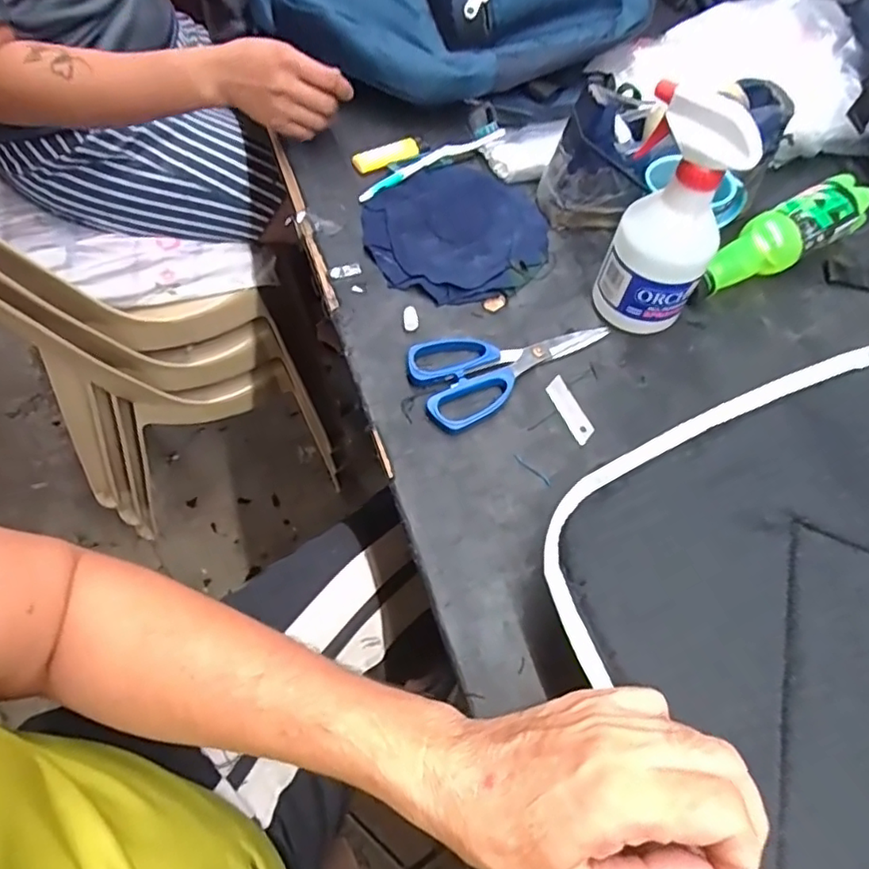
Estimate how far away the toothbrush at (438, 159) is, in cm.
62.7
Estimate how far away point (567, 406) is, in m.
0.500
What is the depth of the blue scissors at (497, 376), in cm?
51.3
